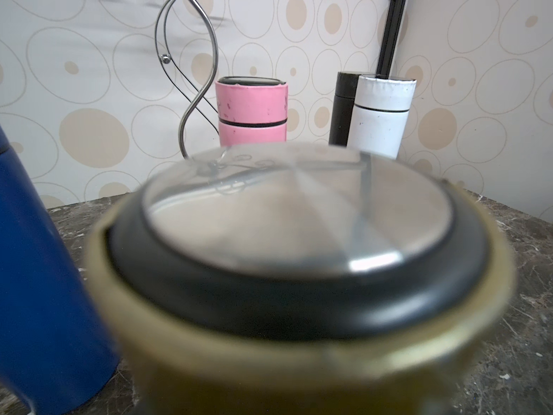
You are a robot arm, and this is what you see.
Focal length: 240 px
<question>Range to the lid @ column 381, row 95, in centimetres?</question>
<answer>25.5</answer>
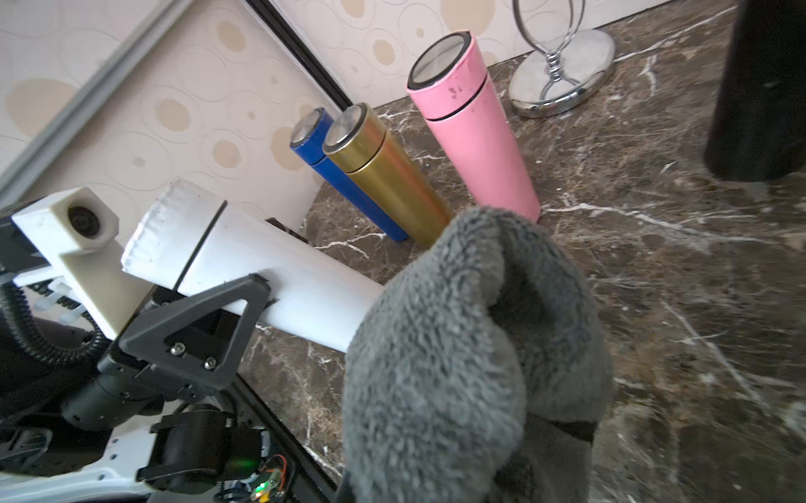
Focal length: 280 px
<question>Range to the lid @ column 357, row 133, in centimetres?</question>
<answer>26.2</answer>
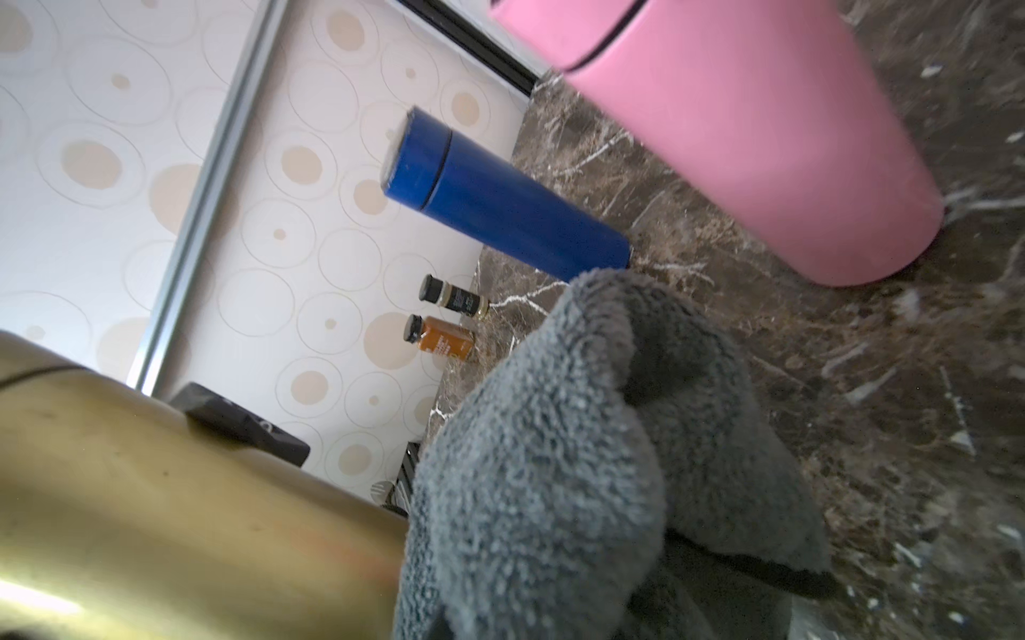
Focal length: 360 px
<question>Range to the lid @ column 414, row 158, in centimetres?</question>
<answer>24.3</answer>
